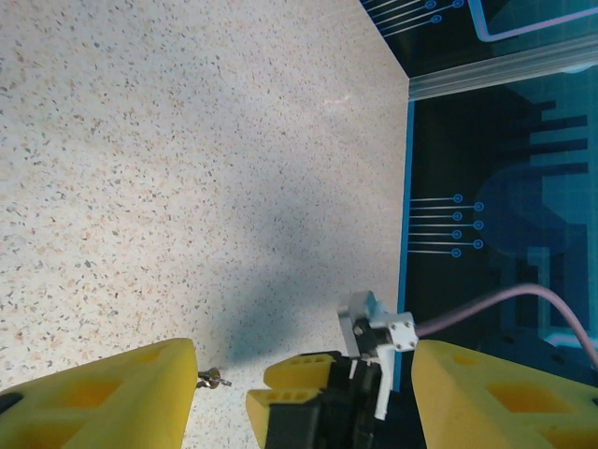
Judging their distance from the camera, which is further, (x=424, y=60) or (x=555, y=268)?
(x=424, y=60)

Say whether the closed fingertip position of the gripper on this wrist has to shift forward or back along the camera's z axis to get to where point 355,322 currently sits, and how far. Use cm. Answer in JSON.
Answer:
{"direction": "forward", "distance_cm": 16.0}

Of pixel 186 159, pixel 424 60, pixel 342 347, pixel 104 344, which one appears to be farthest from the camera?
pixel 424 60

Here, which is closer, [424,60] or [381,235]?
[381,235]

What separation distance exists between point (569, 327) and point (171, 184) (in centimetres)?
66.0

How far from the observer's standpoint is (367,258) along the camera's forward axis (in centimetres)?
58.1

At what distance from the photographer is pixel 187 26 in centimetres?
29.7

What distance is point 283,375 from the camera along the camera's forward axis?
12.48 inches

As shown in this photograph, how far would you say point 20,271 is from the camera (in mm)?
202

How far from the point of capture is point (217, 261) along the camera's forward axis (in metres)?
0.322

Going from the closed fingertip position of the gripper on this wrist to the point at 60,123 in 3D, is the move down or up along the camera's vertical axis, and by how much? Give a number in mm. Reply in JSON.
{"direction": "up", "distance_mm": 96}

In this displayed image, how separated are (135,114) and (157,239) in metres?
0.092

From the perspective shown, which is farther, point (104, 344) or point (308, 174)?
point (308, 174)

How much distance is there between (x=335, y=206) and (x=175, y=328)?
0.925 feet

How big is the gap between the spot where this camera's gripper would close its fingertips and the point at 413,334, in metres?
0.176

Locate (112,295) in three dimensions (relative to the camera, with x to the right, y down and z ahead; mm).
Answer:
(-126, 48, 245)

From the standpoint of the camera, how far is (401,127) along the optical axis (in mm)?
724

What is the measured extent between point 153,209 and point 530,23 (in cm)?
69.3

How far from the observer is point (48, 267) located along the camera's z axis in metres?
0.213

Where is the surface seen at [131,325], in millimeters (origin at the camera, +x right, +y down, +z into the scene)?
(-118, 71, 255)

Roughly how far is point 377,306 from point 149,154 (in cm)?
20.1

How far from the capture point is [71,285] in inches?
8.80

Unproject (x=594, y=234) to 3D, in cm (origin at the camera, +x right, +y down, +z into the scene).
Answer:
(49.2, 1.7, 59.8)

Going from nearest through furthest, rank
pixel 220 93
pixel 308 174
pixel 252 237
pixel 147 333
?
pixel 147 333 < pixel 220 93 < pixel 252 237 < pixel 308 174

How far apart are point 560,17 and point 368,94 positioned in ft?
1.122

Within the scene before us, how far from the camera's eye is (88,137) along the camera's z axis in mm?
232

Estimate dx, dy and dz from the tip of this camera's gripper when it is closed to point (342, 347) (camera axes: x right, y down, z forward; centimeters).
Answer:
(6.0, 13.9, 41.7)
